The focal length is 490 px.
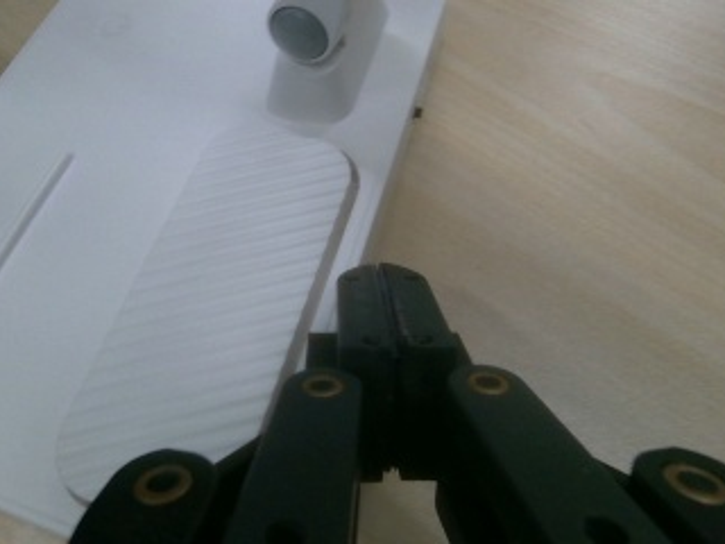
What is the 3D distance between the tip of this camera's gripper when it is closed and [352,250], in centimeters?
1.3

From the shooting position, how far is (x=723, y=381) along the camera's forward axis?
0.376 ft

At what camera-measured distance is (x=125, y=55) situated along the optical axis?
143 mm

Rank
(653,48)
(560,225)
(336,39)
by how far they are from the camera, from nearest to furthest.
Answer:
1. (336,39)
2. (560,225)
3. (653,48)

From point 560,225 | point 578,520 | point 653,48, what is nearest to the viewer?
point 578,520

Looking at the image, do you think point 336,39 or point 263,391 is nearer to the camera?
point 263,391

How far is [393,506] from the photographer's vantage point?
0.10m

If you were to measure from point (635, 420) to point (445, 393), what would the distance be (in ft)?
0.21

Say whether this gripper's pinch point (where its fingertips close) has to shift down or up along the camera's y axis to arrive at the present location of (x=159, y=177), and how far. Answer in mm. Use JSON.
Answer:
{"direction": "up", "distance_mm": 28}

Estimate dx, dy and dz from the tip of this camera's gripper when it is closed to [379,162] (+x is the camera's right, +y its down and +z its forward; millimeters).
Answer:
(2, -35, 16)

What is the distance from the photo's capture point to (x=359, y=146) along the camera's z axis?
0.13 metres

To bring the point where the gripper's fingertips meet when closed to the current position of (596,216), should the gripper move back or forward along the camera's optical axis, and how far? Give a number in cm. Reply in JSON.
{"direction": "forward", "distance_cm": 2.0}

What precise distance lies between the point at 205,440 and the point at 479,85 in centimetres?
12.7

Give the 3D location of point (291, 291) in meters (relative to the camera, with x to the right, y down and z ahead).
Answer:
(-0.014, 0.004, 0.095)

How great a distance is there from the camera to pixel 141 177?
4.27 inches

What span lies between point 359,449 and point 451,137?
0.11 metres

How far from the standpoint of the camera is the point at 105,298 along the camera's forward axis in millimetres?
92

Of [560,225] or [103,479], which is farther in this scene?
[560,225]

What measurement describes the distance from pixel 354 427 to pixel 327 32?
0.08 metres

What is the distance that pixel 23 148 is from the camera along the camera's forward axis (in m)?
0.13

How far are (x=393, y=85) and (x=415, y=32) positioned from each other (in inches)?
0.80

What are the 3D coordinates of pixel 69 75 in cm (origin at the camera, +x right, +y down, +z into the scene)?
(-8.7, -5.8, 14.1)

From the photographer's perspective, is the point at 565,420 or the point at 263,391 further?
the point at 565,420

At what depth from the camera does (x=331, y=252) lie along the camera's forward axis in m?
0.11

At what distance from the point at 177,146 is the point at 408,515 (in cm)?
10.5

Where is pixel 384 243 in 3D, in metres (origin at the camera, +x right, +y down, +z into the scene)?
(0.005, -0.007, 0.130)

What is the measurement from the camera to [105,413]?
0.08 metres
